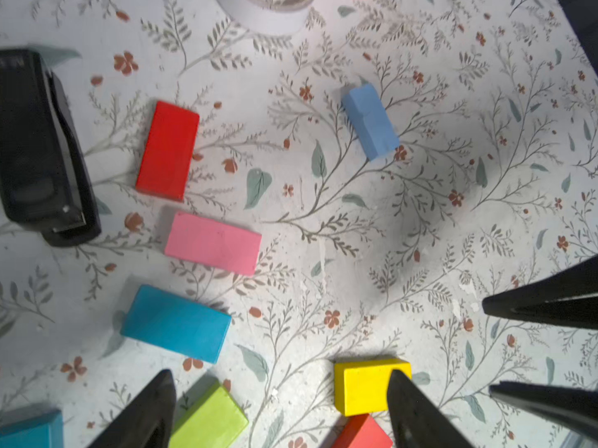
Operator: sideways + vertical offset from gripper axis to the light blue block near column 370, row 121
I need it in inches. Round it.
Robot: right: 3 in / up: 2 in
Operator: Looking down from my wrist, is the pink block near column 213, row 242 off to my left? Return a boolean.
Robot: true
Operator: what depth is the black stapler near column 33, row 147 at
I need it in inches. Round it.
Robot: 5 in
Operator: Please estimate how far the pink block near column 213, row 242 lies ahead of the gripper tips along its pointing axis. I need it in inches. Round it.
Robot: 4 in
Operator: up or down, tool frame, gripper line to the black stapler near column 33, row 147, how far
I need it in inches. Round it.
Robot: up: 2 in
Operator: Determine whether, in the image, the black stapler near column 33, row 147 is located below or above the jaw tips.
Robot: above
